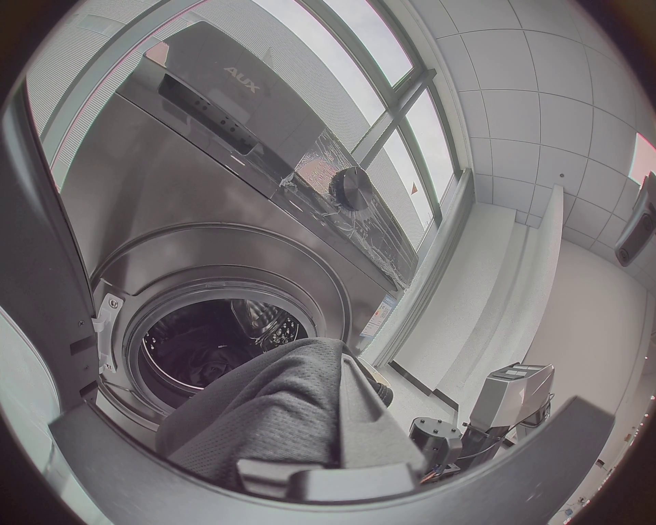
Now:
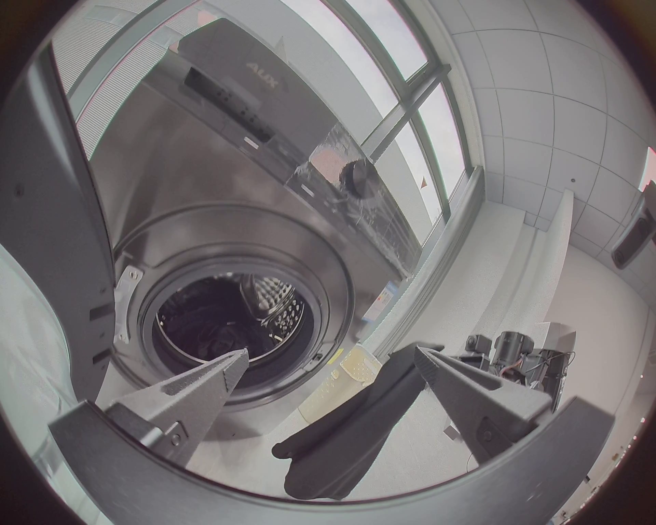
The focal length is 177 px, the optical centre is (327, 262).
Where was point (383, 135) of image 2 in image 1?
[371, 143]
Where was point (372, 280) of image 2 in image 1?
[369, 294]
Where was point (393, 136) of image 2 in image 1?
[381, 143]
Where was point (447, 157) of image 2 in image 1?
[436, 161]
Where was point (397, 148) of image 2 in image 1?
[386, 155]
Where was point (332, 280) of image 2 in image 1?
[327, 299]
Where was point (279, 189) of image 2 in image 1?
[265, 204]
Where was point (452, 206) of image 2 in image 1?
[443, 210]
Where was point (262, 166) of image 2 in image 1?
[243, 181]
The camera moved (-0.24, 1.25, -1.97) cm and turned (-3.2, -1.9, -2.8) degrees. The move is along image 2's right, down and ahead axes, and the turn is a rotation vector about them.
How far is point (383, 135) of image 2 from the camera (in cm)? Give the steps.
In image 1: (371, 143)
Lens distortion: too large to triangulate
Depth ≈ 92.8 cm
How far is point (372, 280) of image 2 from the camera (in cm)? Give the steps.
In image 1: (369, 294)
Lens distortion: small
Corrected for the turn = (369, 294) rotated by (3.2, 1.9, 2.8) degrees = (373, 286)
Parallax in y = 286 - 280 = 6 px, too small to triangulate
Depth ≈ 35.5 cm
